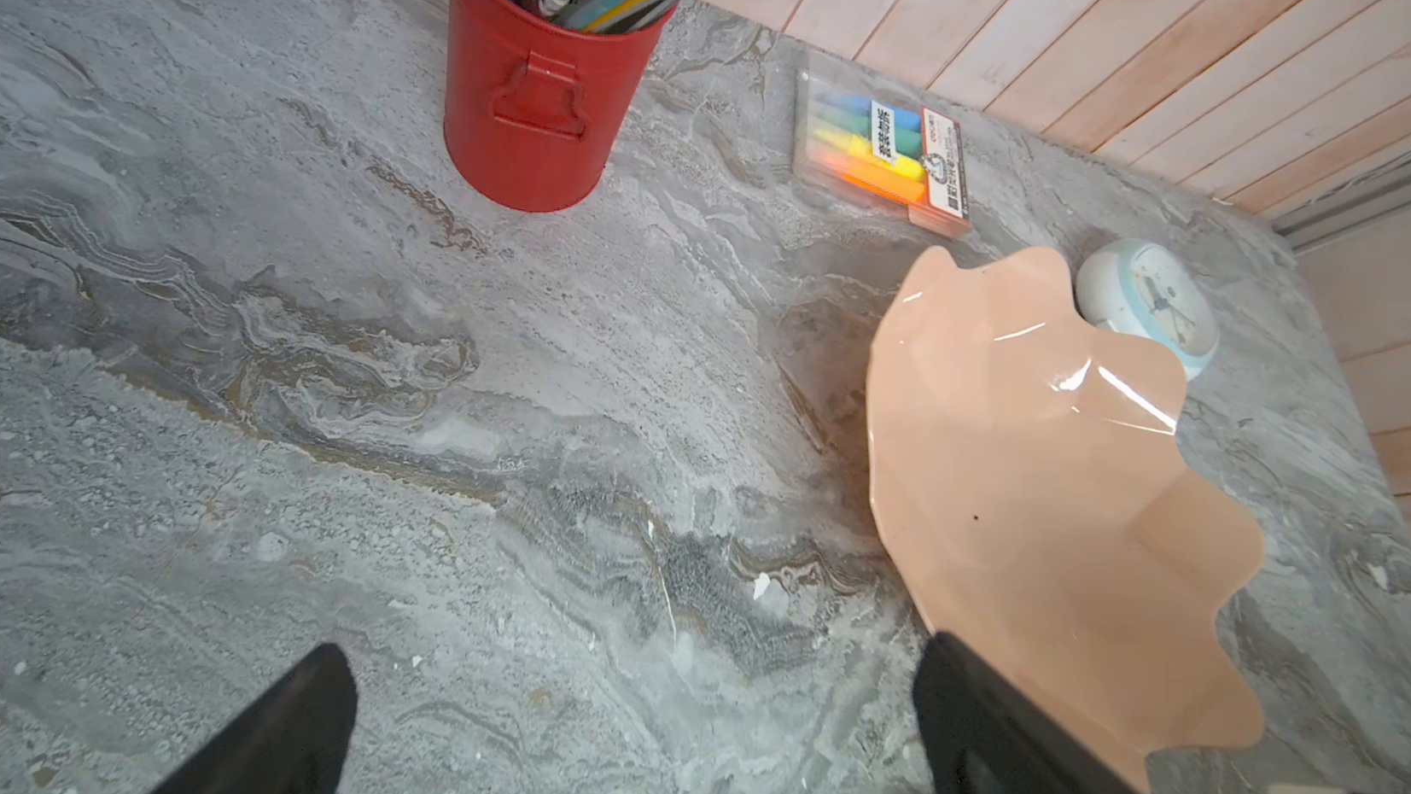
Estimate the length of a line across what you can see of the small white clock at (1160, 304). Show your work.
True span: about 10.9 cm
Edges: (1086, 261), (1218, 338)
Span in the image = sqrt((1218 - 1086)^2 + (338 - 261)^2) = 153 px
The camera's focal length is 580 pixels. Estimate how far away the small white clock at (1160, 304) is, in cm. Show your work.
Depth = focal length * true span / span in the image = 580 * 10.9 / 153 = 41.3 cm
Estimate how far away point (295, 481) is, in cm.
23.6
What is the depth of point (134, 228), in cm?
24.9
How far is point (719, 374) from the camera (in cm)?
31.7
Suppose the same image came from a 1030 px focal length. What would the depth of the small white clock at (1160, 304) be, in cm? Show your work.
Depth = focal length * true span / span in the image = 1030 * 10.9 / 153 = 73.4 cm
